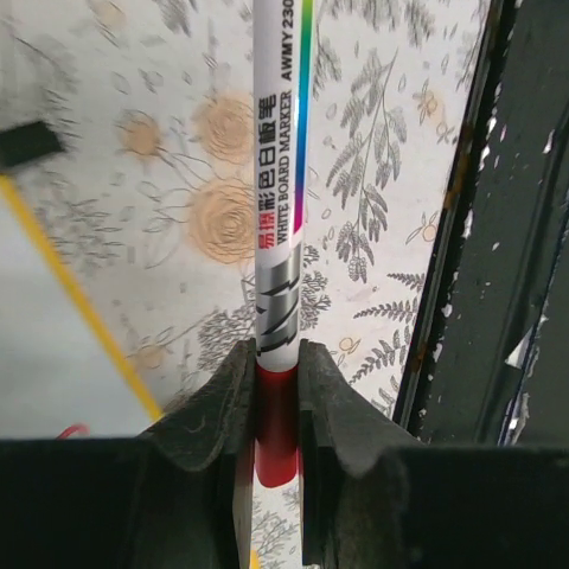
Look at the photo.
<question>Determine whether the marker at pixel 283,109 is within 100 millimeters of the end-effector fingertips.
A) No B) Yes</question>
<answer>B</answer>
